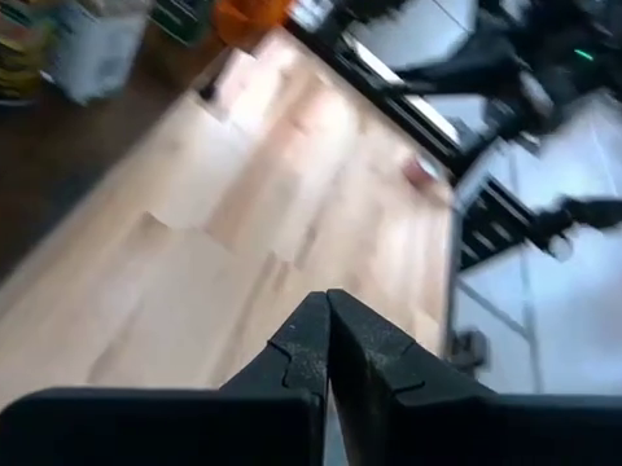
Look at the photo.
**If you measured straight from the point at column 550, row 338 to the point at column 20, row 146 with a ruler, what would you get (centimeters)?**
274.7 cm

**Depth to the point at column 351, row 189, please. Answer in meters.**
0.639 m

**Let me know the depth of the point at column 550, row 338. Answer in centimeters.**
243.7 cm

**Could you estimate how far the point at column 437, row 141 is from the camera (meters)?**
0.863 m

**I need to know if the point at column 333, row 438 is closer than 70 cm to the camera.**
Yep

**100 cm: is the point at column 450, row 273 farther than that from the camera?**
Nope

